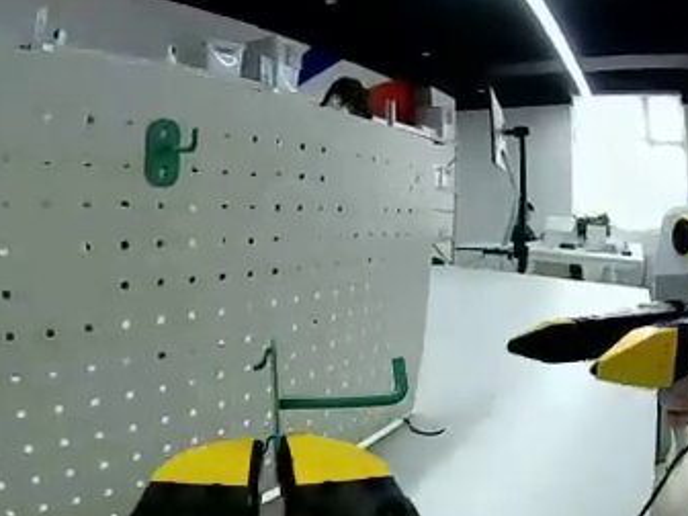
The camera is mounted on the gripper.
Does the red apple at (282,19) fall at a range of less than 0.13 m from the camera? This image doesn't seem to have a red apple in it.
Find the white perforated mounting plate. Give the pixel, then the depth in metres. (13,308), 0.19 m
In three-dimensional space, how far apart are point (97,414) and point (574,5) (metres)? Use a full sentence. Point (97,414) and point (574,5) sit about 4.30 m from each other.
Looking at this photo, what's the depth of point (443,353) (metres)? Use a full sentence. The camera sees point (443,353) at a depth of 0.86 m.
